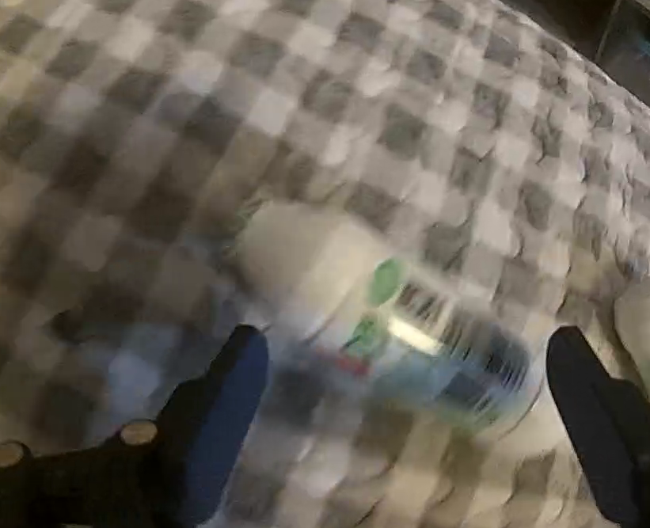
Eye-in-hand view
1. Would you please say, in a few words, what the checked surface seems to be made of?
Quilted or textured fabric
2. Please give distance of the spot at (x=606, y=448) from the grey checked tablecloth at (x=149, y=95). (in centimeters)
16.0 centimeters
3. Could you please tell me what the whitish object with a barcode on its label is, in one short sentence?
It appears to be a white plastic bottle or similar container lying on its side.
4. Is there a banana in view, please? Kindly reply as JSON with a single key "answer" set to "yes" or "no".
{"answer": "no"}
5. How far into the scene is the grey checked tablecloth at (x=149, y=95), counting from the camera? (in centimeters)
15.0 centimeters
